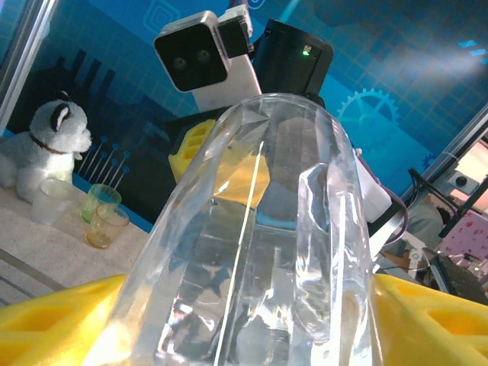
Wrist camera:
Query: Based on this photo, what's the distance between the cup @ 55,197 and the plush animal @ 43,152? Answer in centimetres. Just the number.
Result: 11.0
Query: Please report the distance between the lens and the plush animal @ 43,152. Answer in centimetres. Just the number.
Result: 61.7
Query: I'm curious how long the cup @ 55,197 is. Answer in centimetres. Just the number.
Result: 9.5
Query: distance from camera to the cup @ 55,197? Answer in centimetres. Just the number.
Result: 58.3
